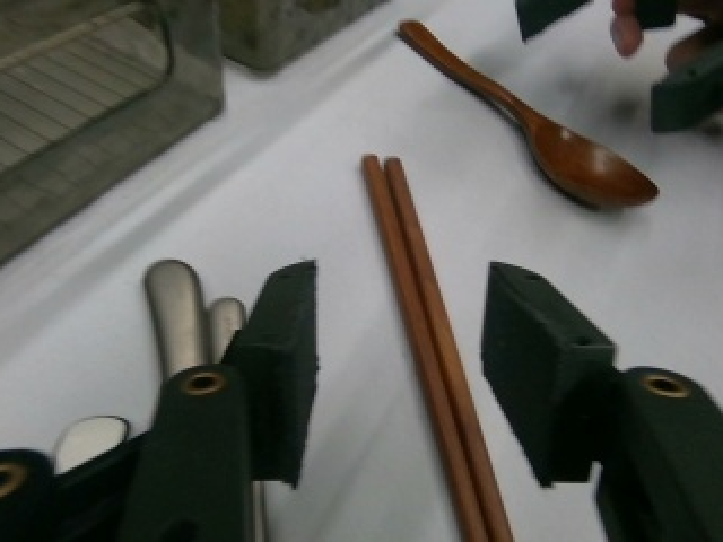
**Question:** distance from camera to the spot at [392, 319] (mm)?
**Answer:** 175 mm.

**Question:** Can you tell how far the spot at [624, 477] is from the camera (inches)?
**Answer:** 2.6 in.

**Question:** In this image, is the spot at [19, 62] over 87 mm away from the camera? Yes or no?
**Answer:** Yes.

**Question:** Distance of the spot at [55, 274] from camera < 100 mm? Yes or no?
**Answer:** No.

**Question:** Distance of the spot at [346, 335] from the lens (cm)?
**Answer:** 16.8 cm.

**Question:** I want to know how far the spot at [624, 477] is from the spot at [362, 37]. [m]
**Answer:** 0.286 m.

